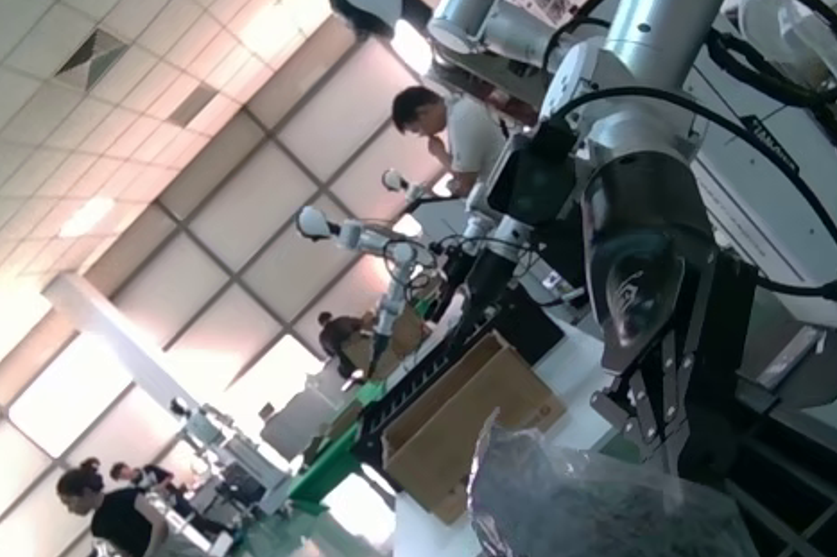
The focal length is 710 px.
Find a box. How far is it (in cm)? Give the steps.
Location: (429, 445)
Edges: (405, 489), (529, 367)
Span in pixels = sqrt((529 - 405)**2 + (489 - 367)**2) = 174 px
Physical span ~ 30.2 cm
Depth = focal length * physical span / span in pixels = 710 * 30.2 / 174 = 123.2 cm
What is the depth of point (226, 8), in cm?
542.2
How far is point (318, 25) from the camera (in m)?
6.77
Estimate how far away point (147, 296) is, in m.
6.86
